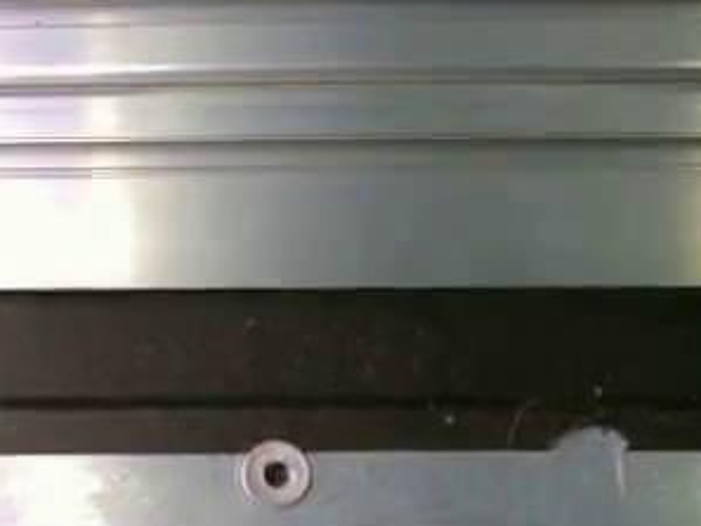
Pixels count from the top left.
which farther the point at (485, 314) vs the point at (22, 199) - The point at (22, 199).
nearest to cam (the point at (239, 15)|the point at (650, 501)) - The point at (650, 501).
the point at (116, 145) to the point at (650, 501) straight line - 21.2 cm.
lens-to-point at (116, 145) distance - 25.6 cm.
